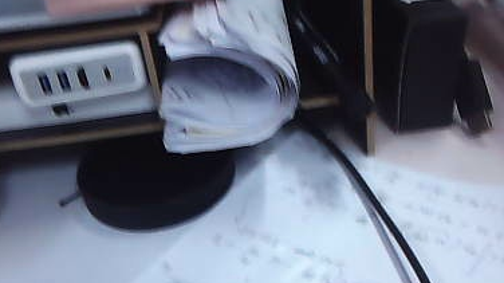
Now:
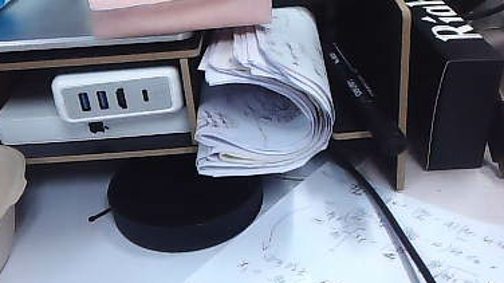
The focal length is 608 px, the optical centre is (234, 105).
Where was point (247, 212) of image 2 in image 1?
[219, 187]
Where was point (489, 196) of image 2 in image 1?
[459, 155]
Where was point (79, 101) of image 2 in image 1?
[40, 84]
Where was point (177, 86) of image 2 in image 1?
[139, 62]
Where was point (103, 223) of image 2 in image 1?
[75, 207]
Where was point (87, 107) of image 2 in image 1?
[49, 90]
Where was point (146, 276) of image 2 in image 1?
[119, 257]
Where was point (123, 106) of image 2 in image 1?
[86, 86]
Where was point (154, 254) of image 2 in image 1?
[127, 234]
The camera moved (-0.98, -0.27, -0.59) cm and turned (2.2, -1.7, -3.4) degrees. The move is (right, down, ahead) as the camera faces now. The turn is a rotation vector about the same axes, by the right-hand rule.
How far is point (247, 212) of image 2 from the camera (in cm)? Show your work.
Match in image 1: (219, 187)
Lens distortion: small
With the camera's turn undone = (219, 187) rotated by (-2.2, 1.7, 3.4) degrees = (231, 210)
Parallax in x = 231 - 247 = -16 px
Pixels from centre = 231 - 234 = -3 px
Depth = (focal length * move right - pixels from centre * move ahead) / parallax = (608 * (-0.98) - (-3) * (-0.59)) / (-16) = (-595.84 - 1.77) / (-16) = -597.61 / (-16) = 37.4 cm
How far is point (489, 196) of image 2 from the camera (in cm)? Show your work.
Match in image 1: (459, 155)
Lens distortion: small
With the camera's turn undone = (459, 155) rotated by (-2.2, 1.7, 3.4) degrees = (477, 193)
Parallax in x = 477 - 489 = -12 px
Pixels from centre = 477 - 234 = 243 px
Depth = (focal length * move right - pixels from centre * move ahead) / parallax = (608 * (-0.98) - 243 * (-0.59)) / (-12) = (-595.84 - (-143.37)) / (-12) = -452.47 / (-12) = 37.7 cm
